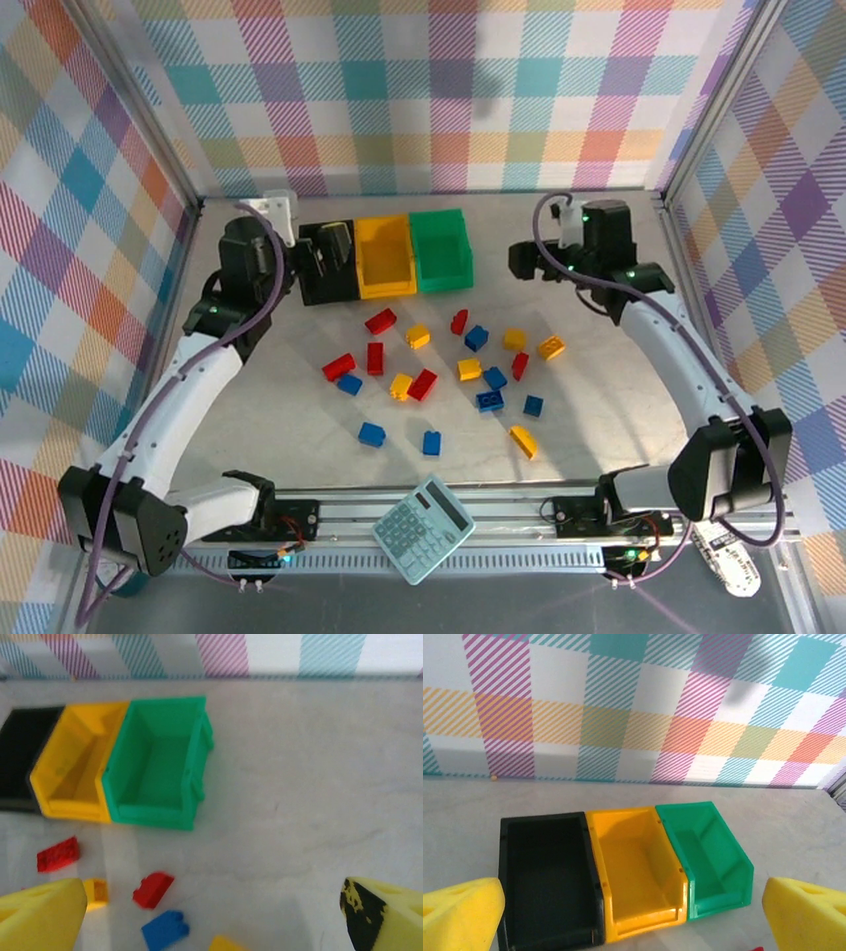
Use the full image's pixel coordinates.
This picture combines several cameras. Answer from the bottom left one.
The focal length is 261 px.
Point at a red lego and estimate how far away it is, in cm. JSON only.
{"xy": [153, 889], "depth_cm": 30.8}
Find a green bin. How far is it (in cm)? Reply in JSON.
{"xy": [158, 763], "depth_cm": 42.5}
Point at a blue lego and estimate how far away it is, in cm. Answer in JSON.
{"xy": [166, 929], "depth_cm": 28.5}
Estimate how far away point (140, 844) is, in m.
0.372
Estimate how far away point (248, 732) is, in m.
0.413
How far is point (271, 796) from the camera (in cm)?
35.7
